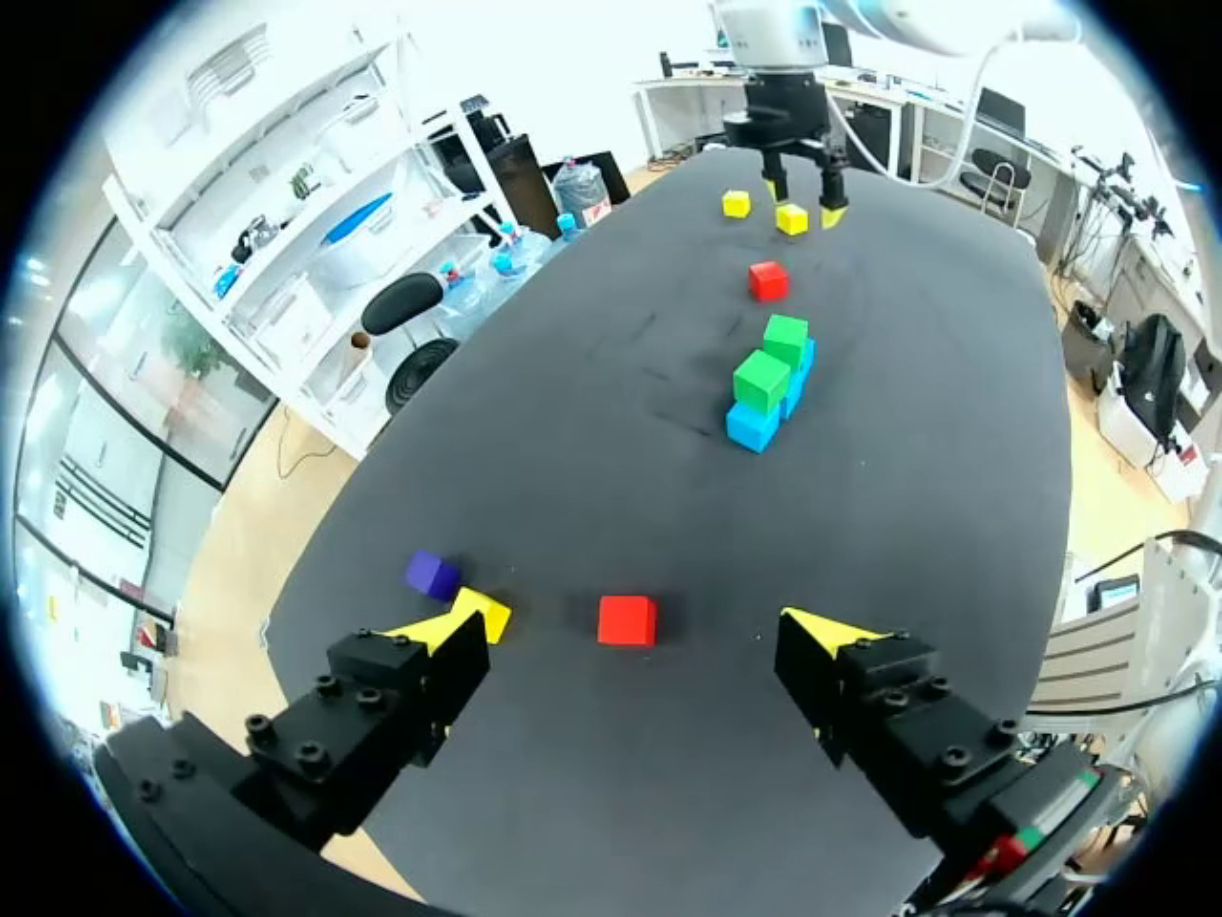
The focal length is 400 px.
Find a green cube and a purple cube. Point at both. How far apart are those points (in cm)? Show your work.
Green cube: pixel (760, 377), depth ≈ 25.8 cm
Purple cube: pixel (430, 574), depth ≈ 27.8 cm
Offset in the image plane ≈ 28.3 cm
Depth offset = 27.8 - 25.8 = 2.0 cm
Straight-line distance = √(offset in the image plane² + depth offset²) = √(28.3² + 2.0²) = 28.4 cm
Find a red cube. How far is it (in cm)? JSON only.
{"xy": [625, 616], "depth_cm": 23.2}
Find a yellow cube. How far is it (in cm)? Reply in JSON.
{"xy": [736, 201], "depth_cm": 45.0}
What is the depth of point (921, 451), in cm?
26.1
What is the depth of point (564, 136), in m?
1.892
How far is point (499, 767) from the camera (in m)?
0.222
